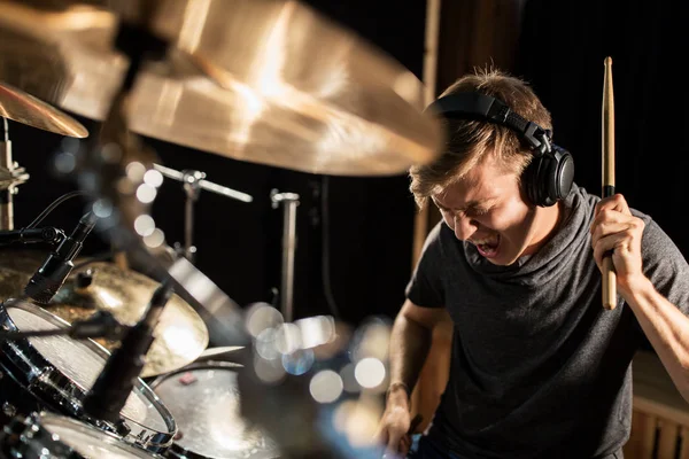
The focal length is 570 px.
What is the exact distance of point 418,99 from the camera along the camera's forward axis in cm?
56

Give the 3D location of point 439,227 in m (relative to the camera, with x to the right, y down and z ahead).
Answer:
(0.23, 0.00, 1.35)

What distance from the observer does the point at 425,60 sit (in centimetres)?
219

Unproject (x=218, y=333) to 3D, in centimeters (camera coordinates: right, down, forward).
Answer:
(-12, 10, 53)

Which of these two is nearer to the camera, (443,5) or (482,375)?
(482,375)

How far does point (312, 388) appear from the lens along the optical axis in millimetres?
1465

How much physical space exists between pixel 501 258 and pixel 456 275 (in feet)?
0.62

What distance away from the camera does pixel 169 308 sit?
47.5 inches

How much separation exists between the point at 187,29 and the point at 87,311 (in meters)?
0.84

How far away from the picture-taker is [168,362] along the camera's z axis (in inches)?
43.8

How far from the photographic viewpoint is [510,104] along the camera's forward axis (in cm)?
102

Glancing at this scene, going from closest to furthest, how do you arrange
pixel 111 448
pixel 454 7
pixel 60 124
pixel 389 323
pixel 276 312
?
1. pixel 276 312
2. pixel 111 448
3. pixel 60 124
4. pixel 454 7
5. pixel 389 323

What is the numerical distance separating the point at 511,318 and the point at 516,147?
360 mm

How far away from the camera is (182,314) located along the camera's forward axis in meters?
1.22

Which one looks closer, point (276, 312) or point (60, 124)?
point (276, 312)

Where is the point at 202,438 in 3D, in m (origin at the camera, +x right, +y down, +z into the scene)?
(-0.26, 0.39, 1.06)

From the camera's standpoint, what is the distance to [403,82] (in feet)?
1.80

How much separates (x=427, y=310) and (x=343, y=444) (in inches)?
15.1

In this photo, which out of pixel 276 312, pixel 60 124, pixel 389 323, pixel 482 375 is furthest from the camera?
pixel 389 323

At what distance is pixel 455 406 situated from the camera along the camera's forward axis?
1.25 meters

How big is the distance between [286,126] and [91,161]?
26 centimetres

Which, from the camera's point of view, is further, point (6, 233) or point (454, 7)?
point (454, 7)

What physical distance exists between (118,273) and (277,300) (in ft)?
4.06
